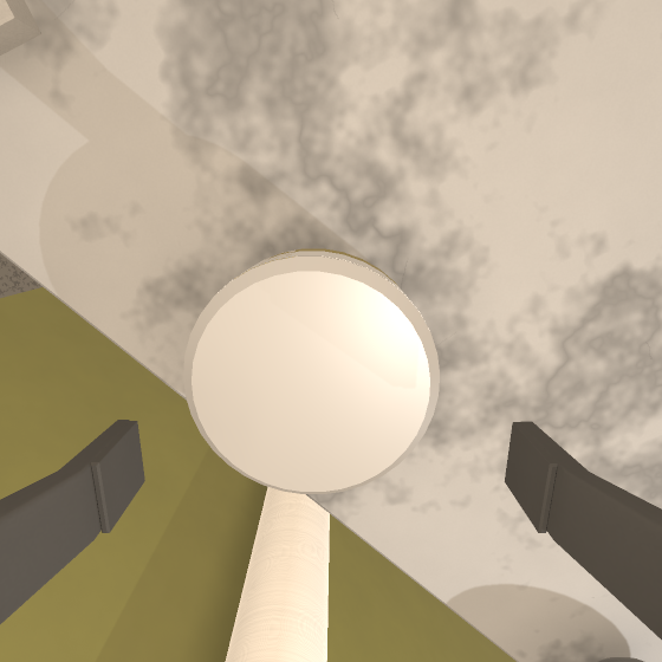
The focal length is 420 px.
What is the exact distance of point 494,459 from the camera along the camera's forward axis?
0.598 feet

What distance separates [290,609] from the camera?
380 millimetres

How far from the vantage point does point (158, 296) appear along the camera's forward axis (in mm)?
164

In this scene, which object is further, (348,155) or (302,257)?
(348,155)

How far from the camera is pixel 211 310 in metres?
0.13

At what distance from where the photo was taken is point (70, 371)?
52.2cm

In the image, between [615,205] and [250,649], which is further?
[250,649]

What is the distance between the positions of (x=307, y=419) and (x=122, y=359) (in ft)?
1.84

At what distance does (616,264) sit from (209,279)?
15.4cm

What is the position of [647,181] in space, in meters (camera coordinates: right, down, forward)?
(0.113, -0.053, 0.151)

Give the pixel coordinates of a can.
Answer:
(311, 372)

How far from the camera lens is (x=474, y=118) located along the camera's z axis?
0.15 m

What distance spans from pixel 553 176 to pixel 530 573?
177 mm

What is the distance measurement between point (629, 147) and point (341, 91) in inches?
4.04

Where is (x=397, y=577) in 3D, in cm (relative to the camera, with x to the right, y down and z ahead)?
(11.3, 41.7, 71.4)

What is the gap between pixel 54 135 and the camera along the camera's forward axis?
148 millimetres

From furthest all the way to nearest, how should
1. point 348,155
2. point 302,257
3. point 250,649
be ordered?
point 250,649, point 348,155, point 302,257

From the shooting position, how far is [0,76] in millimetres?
143
